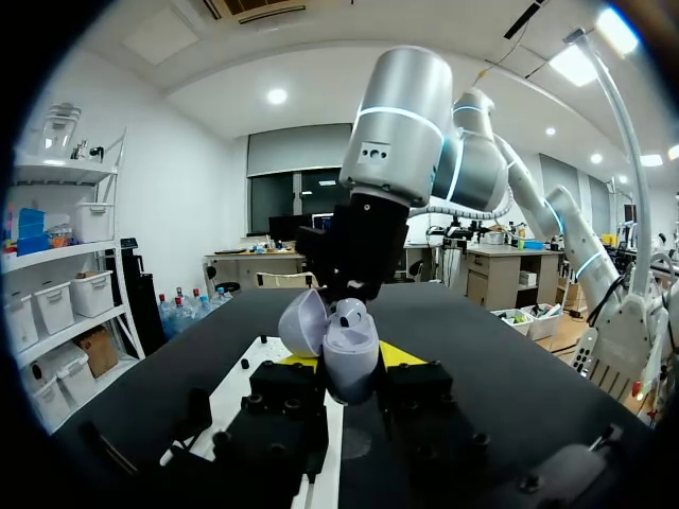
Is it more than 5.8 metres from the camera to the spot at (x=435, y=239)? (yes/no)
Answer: No.
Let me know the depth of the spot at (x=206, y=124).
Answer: 2.08 metres, roughly.
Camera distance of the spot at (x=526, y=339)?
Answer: The spot at (x=526, y=339) sits about 0.28 metres away.
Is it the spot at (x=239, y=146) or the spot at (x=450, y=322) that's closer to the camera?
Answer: The spot at (x=450, y=322) is closer.
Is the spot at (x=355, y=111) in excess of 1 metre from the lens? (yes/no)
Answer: Yes.
